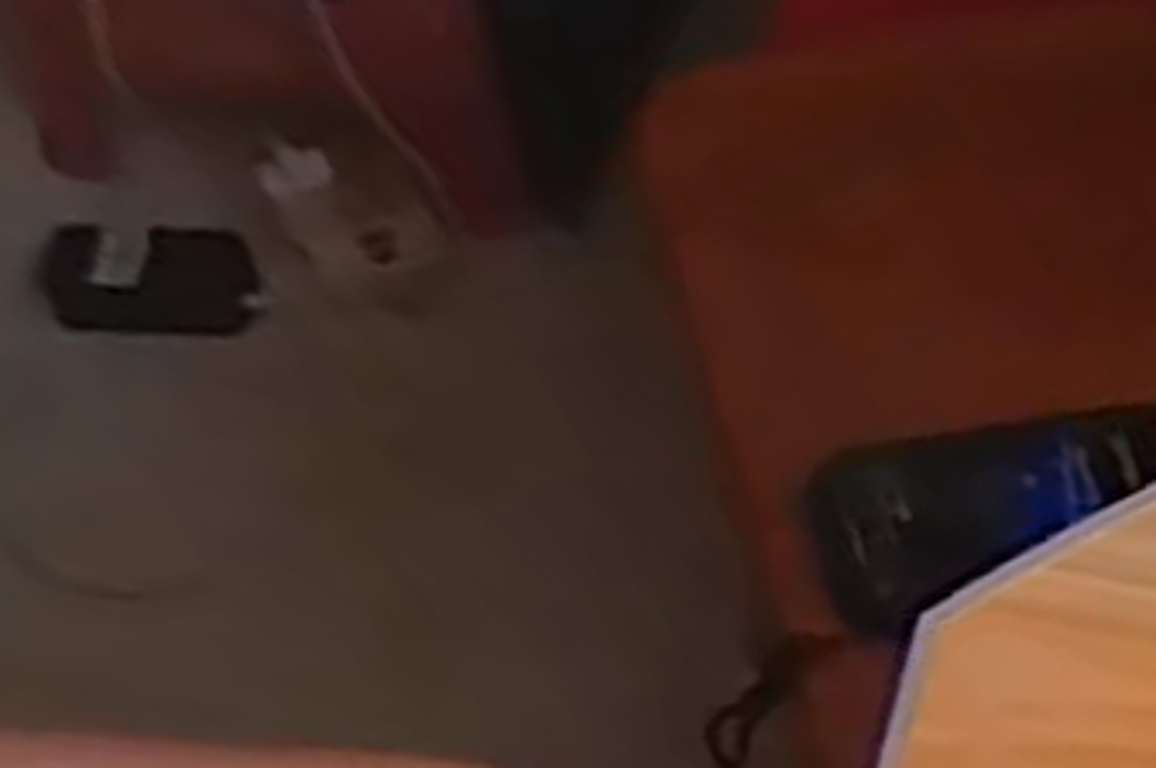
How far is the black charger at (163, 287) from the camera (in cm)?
149.6
